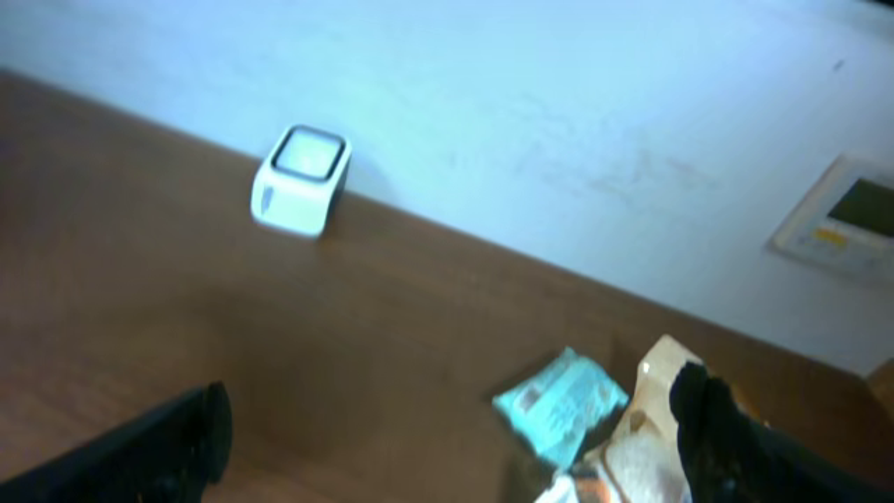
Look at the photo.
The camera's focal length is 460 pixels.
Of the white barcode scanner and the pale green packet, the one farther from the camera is the white barcode scanner.
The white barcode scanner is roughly 0.10 meters across.
